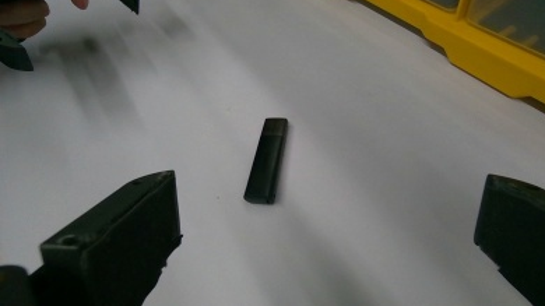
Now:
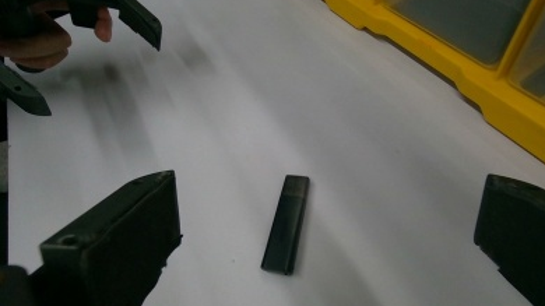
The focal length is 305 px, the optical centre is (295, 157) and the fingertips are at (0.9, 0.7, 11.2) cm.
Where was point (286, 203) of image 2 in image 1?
[266, 141]
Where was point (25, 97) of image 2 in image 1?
[7, 47]
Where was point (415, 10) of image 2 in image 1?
out of view
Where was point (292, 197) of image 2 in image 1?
[272, 136]
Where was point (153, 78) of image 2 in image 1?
[133, 48]
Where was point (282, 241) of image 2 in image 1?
[264, 172]
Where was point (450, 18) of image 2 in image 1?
out of view
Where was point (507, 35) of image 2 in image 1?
out of view
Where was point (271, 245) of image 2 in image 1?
[254, 176]
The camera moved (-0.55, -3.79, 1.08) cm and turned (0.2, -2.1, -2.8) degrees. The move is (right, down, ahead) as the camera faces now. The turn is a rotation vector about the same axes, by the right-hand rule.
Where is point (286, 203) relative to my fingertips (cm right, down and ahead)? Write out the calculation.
In image 1: (266, 141)
Lens distortion: small
Without the rotation = (266, 141) rotated by (-0.2, 2.1, 2.8) degrees = (278, 141)
Shift in y = 141 - 203 = -62 px
Pixels from centre = 141 - 157 = -16 px
Depth = (focal length × move down - pixels from centre × move ahead) / shift = (305 × (-3.79) - (-16) × 1.08) / (-62) = (-1155.95 - (-17.28)) / (-62) = -1138.67 / (-62) = 18.4 cm
Right of the camera = (x - centre x) × depth / focal length = (286 - 295) × 18.4 / 305 = -0.5 cm
Down from the camera = (y - centre y) × depth / focal length = (203 - 157) × 18.4 / 305 = 2.8 cm
Offset = (right, down, depth) - fingertips = (-0.5, 2.8, 18.4) - (0.9, 0.7, 11.2) = (-1.4, 2.1, 7.2) cm
If I closed now, would that point be between the fingertips? no
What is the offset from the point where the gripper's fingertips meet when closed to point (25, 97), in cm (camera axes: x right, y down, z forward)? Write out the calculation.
In image 1: (7, 47)
Lens distortion: small
Without the rotation = (7, 47) rotated by (-0.2, 2.1, 2.8) degrees = (33, 39)
Shift in y = 39 - 97 = -58 px
Pixels from centre = 39 - 157 = -118 px
Depth = (focal length × move down - pixels from centre × move ahead) / shift = (305 × (-3.79) - (-118) × 1.08) / (-58) = (-1155.95 - (-127.44)) / (-58) = -1028.51 / (-58) = 17.7 cm
Right of the camera ≈ -15.8 cm
Down from the camera ≈ -3.6 cm
Offset = (right, down, depth) - fingertips = (-15.8, -3.6, 17.7) - (0.9, 0.7, 11.2) = (-16.7, -4.3, 6.5) cm
If I closed now, would that point be between the fingertips? no
